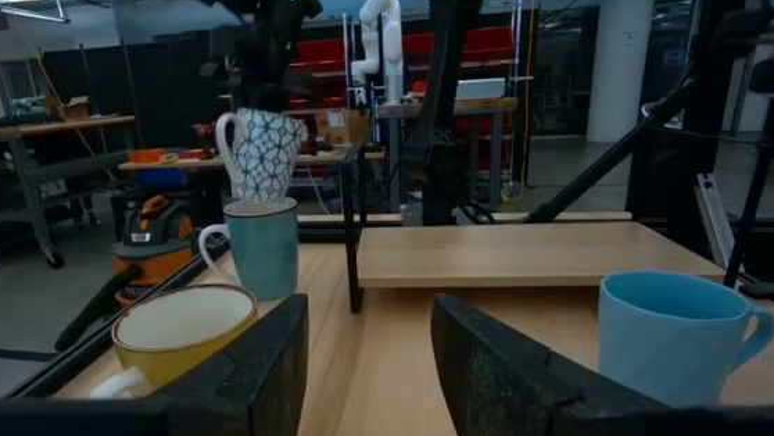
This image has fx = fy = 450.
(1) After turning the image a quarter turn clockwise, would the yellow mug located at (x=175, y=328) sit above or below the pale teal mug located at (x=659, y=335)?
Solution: above
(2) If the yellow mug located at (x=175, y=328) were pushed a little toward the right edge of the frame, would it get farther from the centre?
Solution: no
